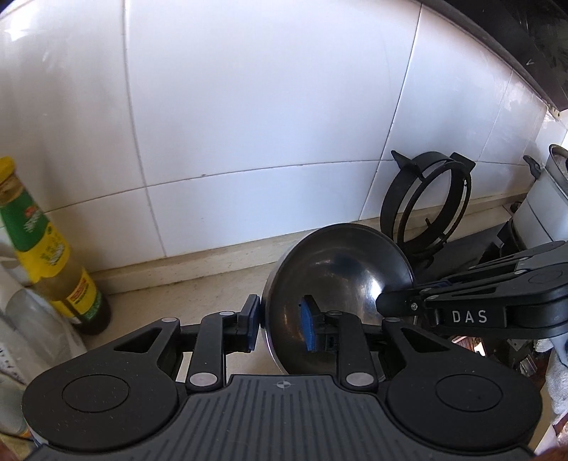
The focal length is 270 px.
(1) Of the beige counter seen at [198, 290] and the stainless steel bowl seen at [340, 273], which lies nearer to the camera?
Solution: Pretty sure it's the stainless steel bowl.
(2) Farther one, pixel [223, 403] or pixel [463, 122]?
Solution: Pixel [463, 122] is farther.
(3) Please report the distance between the lens and pixel [85, 146].
Solution: The camera is 21.1 cm from pixel [85, 146].
(4) Next: pixel [112, 271] or pixel [373, 185], which is closer to the camera?
Solution: The nearer one is pixel [112, 271].
